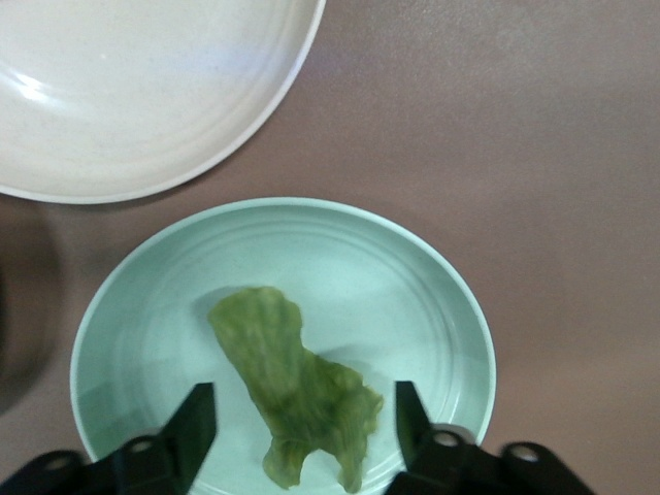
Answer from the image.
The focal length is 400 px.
Tell me how far into the scene the mint green plate at pixel (413,299) sits, measured from the camera.
Options: 4in | 8in | 16in
-> 8in
Judge whether point (298,59) lies more than 16in away from the camera.
Options: Yes | No
-> No
When you look at this photo, can you tell me which of the two, point (375,442) or point (180,25), is positioned farther away from the camera that took it?
Options: point (180,25) | point (375,442)
-> point (375,442)
I want the one farther from the camera, point (186,480) or the lettuce at pixel (293,388).
Options: point (186,480) | the lettuce at pixel (293,388)
-> the lettuce at pixel (293,388)
